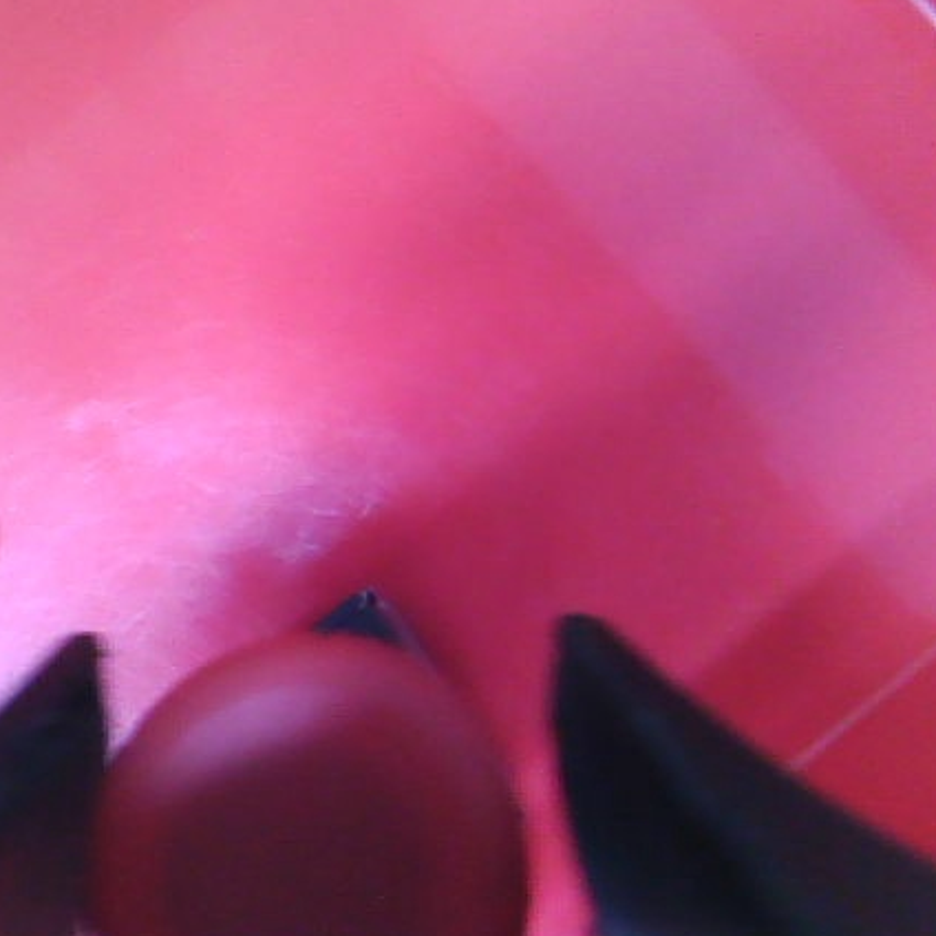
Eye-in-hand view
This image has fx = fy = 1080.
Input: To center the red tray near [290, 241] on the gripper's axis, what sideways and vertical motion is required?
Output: left 0.9 centimetres and up 3.5 centimetres
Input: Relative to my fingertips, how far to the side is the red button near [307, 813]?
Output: left 0.4 centimetres
